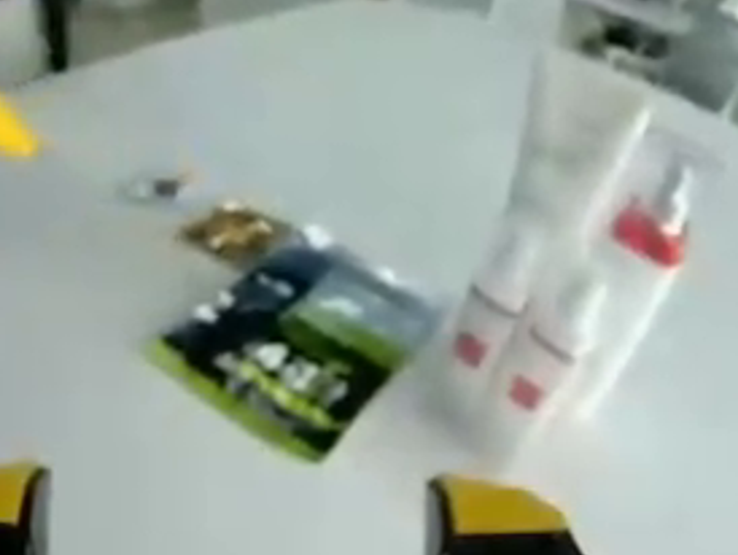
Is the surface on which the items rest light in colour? Yes, the surface is light in colour.
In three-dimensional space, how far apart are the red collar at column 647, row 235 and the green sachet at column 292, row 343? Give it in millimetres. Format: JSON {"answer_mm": 196}
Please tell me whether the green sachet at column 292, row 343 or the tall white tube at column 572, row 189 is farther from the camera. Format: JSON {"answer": "green sachet"}
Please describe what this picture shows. A blurry view of a white table shows a group of white bottles and a tube standing beside a dark and green packet, a small brownish packet and another small item, with yellow and black gripper parts at the edges.
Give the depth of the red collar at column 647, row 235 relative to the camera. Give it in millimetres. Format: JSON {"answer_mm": 237}
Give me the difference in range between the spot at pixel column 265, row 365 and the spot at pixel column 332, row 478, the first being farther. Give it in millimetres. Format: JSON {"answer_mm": 44}
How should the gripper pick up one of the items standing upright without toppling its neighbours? Grip it gently and lift straight up.
